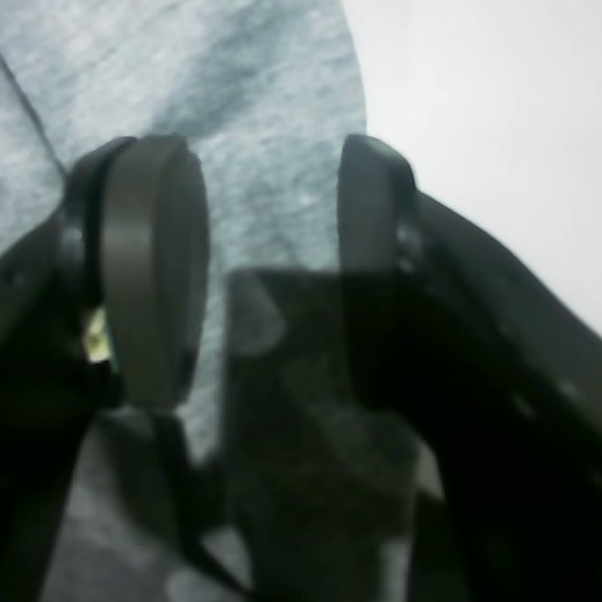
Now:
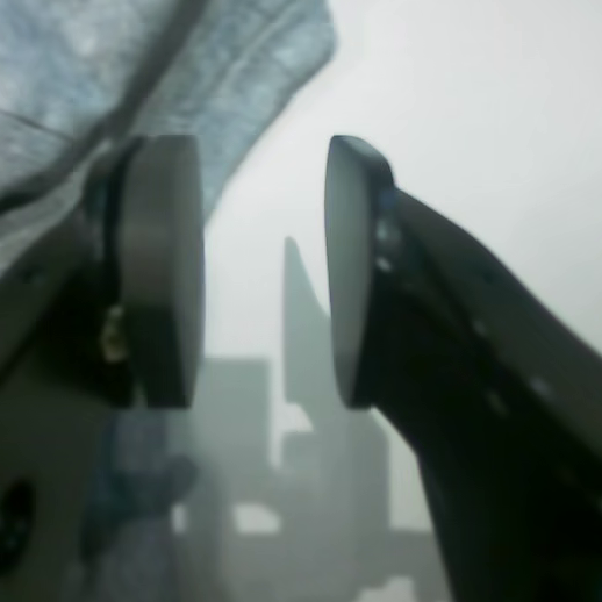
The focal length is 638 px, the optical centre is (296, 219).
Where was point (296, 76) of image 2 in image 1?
out of view
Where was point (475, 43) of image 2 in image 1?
out of view
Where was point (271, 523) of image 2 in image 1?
out of view
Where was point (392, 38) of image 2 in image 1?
out of view
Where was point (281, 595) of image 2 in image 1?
out of view
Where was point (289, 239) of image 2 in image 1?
out of view
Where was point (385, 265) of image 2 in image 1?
on the gripper
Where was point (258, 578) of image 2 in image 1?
out of view
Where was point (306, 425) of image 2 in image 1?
out of view
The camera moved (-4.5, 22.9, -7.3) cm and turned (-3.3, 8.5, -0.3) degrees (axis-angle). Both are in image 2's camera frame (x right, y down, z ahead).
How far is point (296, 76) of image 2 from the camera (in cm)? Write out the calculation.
Same point in image 1: out of view, so can't triangulate
Estimated depth ≈ 18.5 cm
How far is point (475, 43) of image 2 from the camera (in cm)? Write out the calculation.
Same point in image 1: out of view, so can't triangulate
Estimated depth ≈ 19.2 cm
